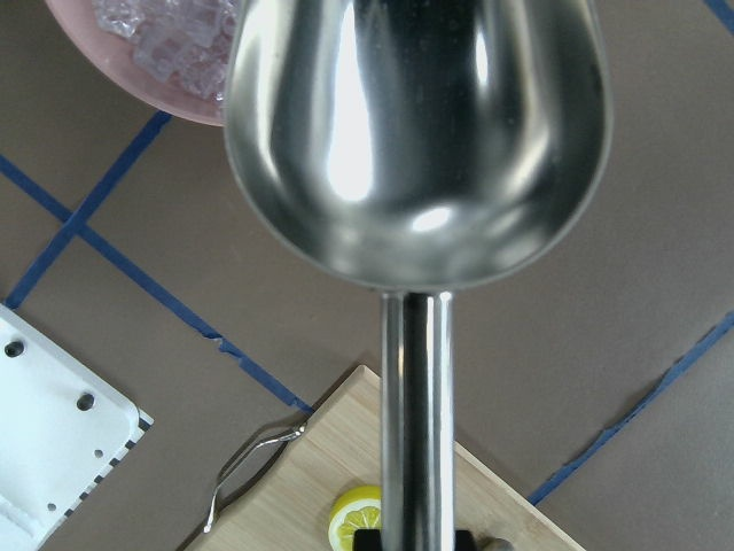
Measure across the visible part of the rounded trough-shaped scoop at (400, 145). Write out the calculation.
Physical span ≈ 10.4 cm
Edge pixels: (227, 145), (607, 145)
Span in pixels = 607 - 227 = 380 px
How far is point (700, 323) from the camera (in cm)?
39.2
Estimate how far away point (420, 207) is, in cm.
12.4
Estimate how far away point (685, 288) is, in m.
0.386
